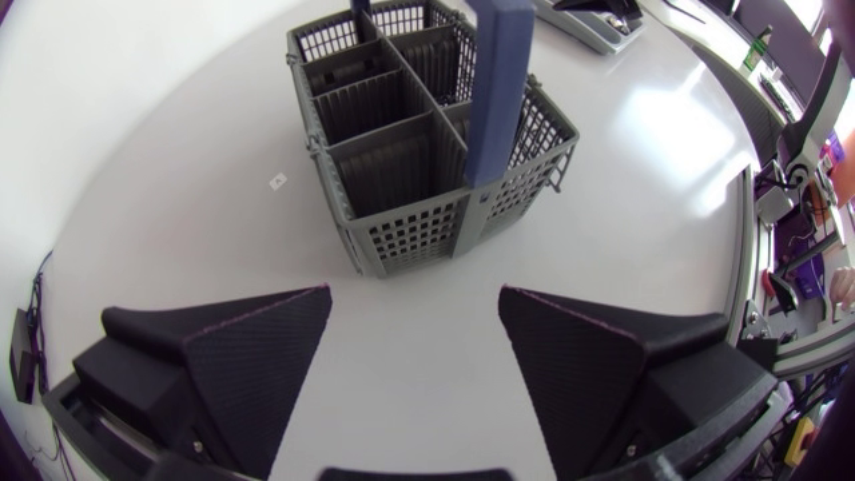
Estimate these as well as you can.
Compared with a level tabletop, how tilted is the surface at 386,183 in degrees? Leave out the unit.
83
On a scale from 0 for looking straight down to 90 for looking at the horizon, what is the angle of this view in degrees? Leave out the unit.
21
